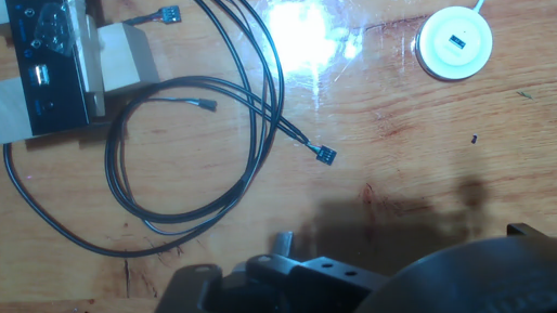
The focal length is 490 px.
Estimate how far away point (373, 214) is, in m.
0.428
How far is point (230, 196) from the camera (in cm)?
42.1
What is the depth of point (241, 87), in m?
0.425
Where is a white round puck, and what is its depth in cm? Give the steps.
Position in the image: (453, 38)
Endpoints: (416, 43), (492, 43)
Size in pixels = 492 - 416 = 76 px
Real size ≈ 6.1 cm
Distance = focal length × real size / size in pixels = 490 × 6.1 / 76 = 39.3 cm
